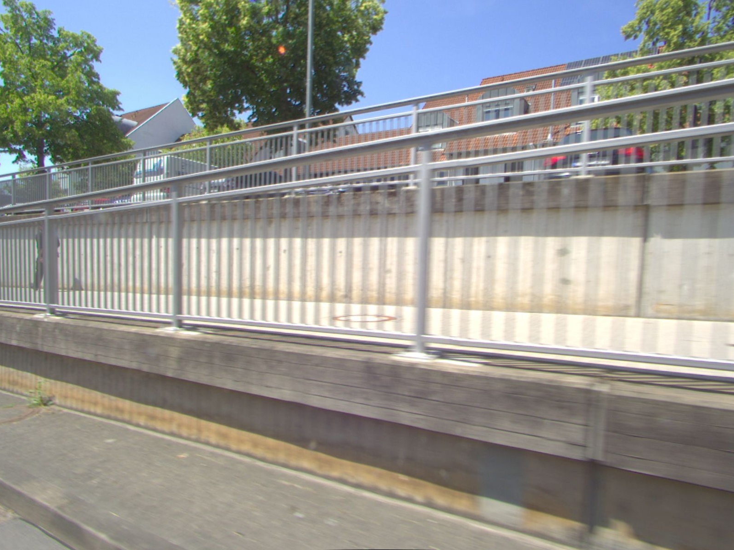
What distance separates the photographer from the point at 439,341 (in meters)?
3.39

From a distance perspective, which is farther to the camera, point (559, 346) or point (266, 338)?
point (266, 338)

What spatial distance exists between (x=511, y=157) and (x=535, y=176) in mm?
3761

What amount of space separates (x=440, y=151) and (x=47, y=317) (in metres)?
4.88

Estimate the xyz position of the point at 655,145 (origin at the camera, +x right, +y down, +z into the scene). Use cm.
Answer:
(131, -56, 201)

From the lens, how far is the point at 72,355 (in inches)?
185

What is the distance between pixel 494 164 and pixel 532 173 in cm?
369

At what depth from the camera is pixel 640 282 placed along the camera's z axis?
200 inches

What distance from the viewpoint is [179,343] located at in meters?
3.72

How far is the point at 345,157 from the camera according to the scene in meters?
2.95

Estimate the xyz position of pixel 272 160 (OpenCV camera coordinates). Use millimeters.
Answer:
(-667, -776, 3219)

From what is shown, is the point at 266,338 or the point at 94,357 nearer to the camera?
the point at 266,338

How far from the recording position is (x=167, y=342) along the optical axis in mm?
3821

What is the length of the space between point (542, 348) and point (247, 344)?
7.06 feet

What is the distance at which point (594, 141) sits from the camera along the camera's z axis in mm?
2058

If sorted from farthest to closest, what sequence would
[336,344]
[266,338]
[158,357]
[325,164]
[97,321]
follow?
[97,321] → [158,357] → [266,338] → [336,344] → [325,164]

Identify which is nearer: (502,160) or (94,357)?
(502,160)

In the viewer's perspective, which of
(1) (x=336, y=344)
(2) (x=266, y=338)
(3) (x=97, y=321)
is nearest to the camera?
(1) (x=336, y=344)

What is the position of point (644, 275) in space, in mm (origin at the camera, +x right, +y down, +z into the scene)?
(3186, 2, 5072)

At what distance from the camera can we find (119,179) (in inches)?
443

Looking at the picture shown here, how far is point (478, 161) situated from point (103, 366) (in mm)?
4193

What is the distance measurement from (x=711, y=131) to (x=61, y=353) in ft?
18.7

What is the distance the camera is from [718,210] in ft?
15.3
